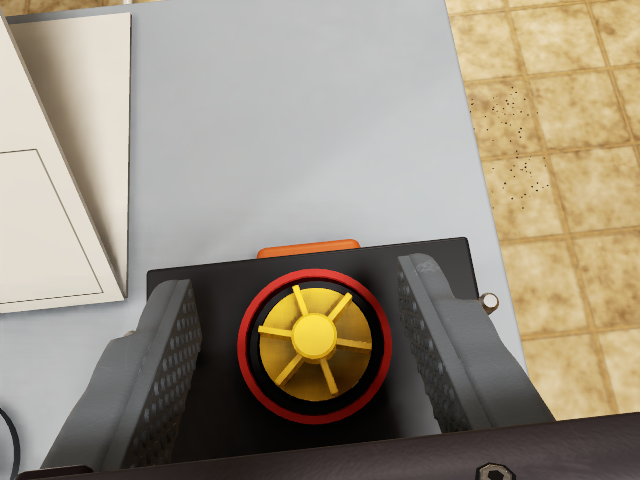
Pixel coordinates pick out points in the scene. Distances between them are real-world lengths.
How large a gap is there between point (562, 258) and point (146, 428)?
1.106m

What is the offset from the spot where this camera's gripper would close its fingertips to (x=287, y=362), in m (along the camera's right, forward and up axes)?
(-0.006, 0.044, -0.029)

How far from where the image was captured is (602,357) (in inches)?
40.39

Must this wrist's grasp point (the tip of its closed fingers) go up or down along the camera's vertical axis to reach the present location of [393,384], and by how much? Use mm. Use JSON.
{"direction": "down", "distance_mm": 39}

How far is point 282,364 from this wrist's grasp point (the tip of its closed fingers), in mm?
54

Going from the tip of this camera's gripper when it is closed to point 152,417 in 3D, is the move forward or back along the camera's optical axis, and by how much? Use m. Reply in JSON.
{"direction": "back", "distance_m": 0.051}

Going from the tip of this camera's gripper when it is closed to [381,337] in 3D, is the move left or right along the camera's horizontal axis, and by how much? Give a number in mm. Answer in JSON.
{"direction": "right", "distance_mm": 30}

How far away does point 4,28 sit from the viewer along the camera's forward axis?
0.203m

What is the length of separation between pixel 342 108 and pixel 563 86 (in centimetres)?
105.5

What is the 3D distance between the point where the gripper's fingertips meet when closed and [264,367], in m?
0.055

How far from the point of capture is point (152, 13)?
0.366 meters

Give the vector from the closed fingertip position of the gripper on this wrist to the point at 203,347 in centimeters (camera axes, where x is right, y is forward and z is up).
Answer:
(-4.0, 5.9, -2.6)

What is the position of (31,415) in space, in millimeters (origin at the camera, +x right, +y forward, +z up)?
(-146, 283, -89)

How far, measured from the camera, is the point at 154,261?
30.9 cm

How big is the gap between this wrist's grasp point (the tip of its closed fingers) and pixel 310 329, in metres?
0.035

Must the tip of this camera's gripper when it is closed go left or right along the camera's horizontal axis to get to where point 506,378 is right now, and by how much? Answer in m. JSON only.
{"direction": "right", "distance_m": 0.041}

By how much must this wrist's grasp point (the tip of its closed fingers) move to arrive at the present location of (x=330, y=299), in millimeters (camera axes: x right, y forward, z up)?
(11, 52, -6)

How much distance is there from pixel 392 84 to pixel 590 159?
97.0 cm

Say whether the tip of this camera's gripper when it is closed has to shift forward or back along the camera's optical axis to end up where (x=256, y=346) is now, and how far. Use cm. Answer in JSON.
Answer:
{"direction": "forward", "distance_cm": 5.3}

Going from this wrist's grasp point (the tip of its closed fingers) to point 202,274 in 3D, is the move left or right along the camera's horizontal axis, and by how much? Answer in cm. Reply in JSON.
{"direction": "left", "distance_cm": 4.2}
